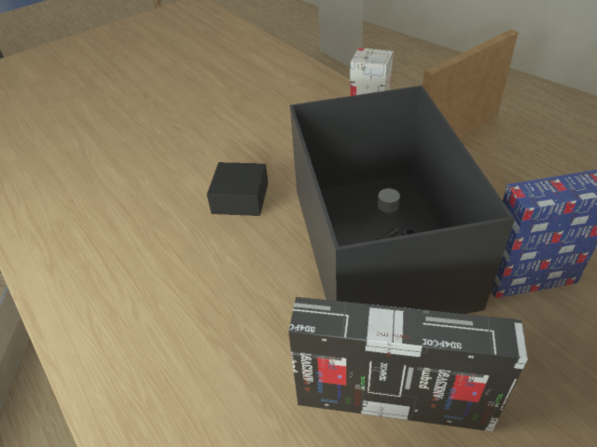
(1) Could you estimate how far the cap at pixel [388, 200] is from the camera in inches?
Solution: 41
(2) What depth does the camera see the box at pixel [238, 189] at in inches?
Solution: 42
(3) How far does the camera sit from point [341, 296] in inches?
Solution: 31
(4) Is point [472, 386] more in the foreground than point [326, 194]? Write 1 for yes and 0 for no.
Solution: 1
